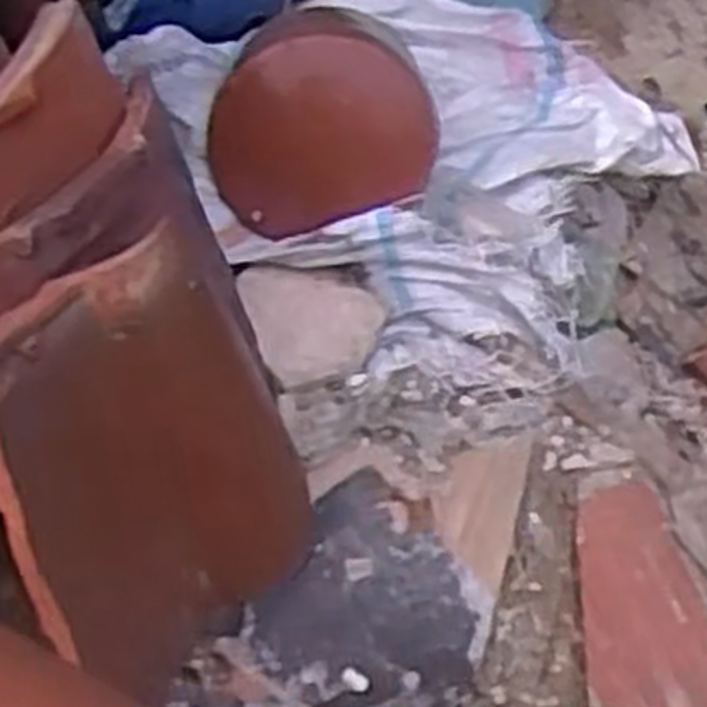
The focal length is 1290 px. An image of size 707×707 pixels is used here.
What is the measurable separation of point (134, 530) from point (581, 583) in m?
0.363

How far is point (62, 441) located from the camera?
31.94 inches

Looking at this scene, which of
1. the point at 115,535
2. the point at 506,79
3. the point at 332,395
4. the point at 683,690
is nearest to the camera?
the point at 115,535

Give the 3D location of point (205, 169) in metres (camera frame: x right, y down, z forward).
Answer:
(-0.128, -0.159, 1.118)

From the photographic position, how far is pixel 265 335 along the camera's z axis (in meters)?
1.073

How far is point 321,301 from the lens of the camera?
1109mm

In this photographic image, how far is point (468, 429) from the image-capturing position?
1.053 m

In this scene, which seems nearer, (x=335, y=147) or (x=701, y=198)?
(x=335, y=147)

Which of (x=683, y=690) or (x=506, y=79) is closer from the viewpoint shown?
(x=683, y=690)

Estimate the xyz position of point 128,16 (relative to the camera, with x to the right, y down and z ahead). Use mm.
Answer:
(-217, -326, 1243)

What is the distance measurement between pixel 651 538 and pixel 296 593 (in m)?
0.300

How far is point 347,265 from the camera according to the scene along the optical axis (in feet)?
3.658

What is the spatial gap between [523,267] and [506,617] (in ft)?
1.036

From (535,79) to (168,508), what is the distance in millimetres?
648

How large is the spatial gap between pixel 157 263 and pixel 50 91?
0.426 ft

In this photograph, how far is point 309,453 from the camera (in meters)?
1.017

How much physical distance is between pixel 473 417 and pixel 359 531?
0.143m

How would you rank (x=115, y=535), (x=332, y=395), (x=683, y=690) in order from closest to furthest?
(x=115, y=535) < (x=683, y=690) < (x=332, y=395)

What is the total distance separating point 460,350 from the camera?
1106 mm

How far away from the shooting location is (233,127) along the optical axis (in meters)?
1.110

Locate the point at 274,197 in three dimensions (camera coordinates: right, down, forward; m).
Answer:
(-0.068, -0.135, 1.111)

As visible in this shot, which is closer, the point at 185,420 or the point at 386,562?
the point at 185,420

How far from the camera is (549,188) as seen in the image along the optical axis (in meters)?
1.199
